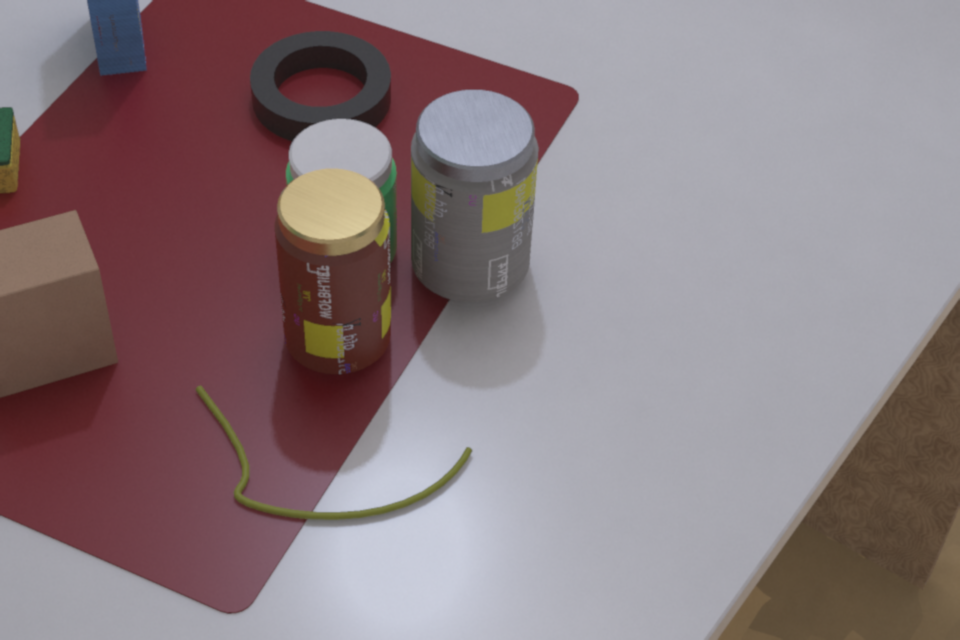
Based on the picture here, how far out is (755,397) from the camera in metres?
1.18

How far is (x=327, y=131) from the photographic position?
1.20 m

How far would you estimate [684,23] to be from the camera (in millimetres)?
1459

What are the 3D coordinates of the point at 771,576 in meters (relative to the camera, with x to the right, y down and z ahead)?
(0.382, 0.336, 2.189)

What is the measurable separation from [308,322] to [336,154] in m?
0.13

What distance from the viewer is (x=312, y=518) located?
1099 mm

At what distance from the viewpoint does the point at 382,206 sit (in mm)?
1104

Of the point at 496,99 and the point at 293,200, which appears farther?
the point at 496,99

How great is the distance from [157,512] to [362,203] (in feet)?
0.80

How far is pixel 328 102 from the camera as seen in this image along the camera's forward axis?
137.4cm

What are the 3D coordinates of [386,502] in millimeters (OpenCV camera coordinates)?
(-62, 122, 1114)

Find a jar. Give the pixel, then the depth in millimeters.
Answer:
(334,270), 1096 millimeters

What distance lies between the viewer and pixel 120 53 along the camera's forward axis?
1.37m

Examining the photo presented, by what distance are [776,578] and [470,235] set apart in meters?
1.16

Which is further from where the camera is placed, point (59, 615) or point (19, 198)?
point (19, 198)

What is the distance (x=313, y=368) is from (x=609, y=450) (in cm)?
21.5

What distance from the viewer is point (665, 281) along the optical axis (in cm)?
125.5

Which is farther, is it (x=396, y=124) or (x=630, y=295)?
(x=396, y=124)
